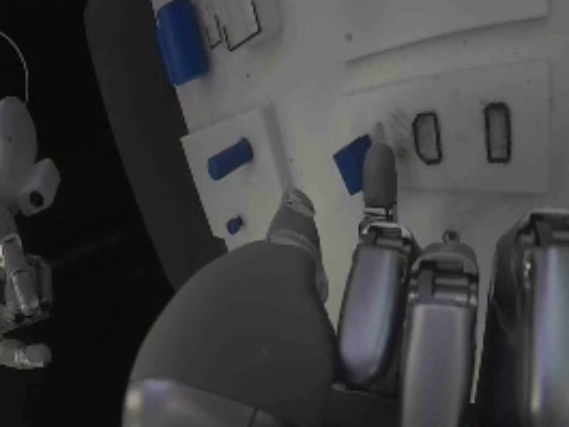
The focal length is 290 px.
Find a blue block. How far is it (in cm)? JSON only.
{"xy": [181, 50], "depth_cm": 22.6}
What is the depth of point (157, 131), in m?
0.40
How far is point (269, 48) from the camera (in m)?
0.20
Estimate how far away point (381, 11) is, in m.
0.14
